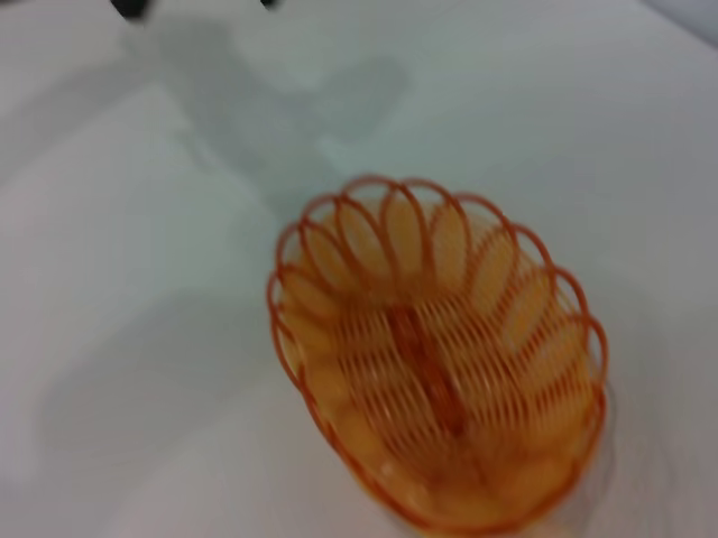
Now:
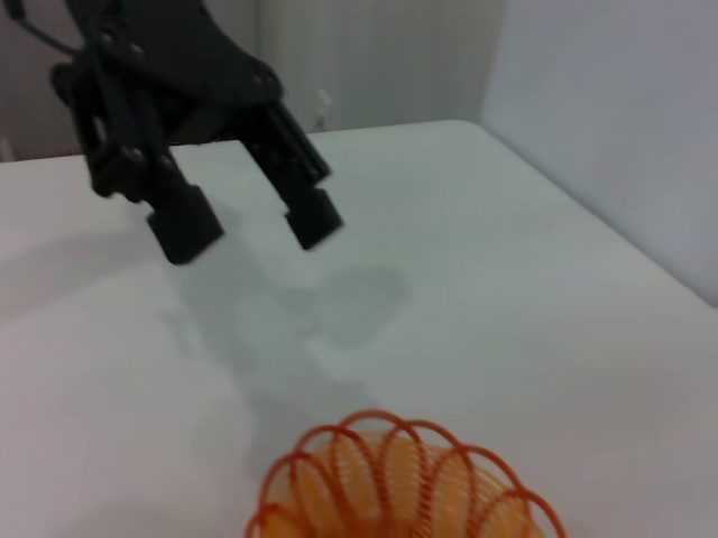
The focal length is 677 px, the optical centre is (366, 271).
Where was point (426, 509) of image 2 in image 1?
[430, 260]
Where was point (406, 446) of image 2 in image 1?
[404, 206]
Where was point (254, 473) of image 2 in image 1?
[276, 255]
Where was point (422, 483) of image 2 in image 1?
[423, 238]
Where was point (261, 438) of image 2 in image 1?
[279, 226]
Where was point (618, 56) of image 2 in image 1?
out of view
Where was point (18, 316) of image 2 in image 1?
[40, 150]
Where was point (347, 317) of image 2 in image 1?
[347, 110]
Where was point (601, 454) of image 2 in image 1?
[598, 198]
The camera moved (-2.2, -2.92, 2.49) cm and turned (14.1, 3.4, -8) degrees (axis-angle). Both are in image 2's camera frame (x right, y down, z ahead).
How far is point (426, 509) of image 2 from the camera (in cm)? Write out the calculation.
In image 1: (430, 260)
Lens distortion: small
Corrected for the turn = (430, 260) rotated by (-14.1, -3.4, 8) degrees = (380, 435)
Disparity in y = 435 − 509 = -74 px
Pixels from centre = 435 − 271 = 164 px
Depth = (focal length × move down − pixels from centre × move ahead) / disparity = (677 × (-2.92) − 164 × 2.49) / (-74) = (-1976.84 − 408.36) / (-74) = -2385.2 / (-74) = 32.2 cm
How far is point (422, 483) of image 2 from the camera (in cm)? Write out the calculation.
In image 1: (423, 238)
Lens distortion: small
Corrected for the turn = (423, 238) rotated by (-14.1, -3.4, 8) degrees = (376, 411)
Disparity in y = 411 − 483 = -72 px
Pixels from centre = 411 − 271 = 140 px
Depth = (focal length × move down − pixels from centre × move ahead) / disparity = (677 × (-2.92) − 140 × 2.49) / (-72) = (-1976.84 − 348.6) / (-72) = -2325.44 / (-72) = 32.3 cm
